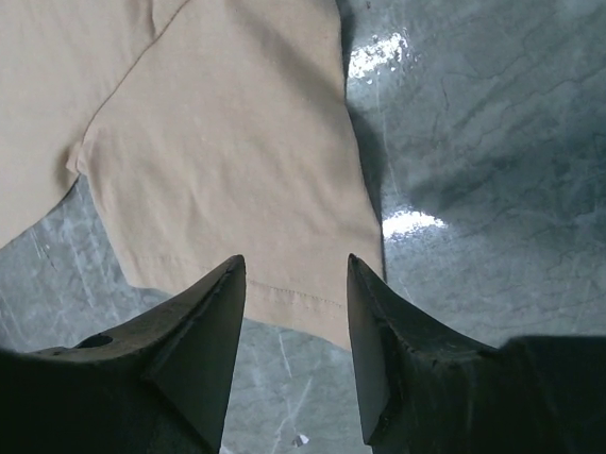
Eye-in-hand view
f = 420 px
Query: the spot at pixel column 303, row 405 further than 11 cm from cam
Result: Yes.
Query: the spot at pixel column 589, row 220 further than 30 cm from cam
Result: No.
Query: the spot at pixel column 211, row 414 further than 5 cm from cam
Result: Yes.
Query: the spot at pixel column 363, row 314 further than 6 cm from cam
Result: Yes.
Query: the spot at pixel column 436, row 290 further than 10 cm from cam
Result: Yes.
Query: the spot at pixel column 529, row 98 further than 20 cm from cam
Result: No.
